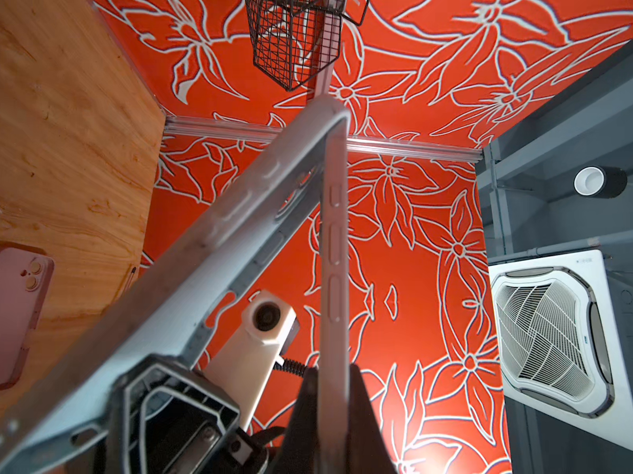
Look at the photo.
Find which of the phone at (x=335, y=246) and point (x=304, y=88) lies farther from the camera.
point (x=304, y=88)
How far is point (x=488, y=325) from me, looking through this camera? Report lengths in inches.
29.4 in
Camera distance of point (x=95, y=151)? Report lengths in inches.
18.0 in
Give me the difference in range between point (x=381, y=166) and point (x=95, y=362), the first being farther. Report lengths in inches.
28.7 in
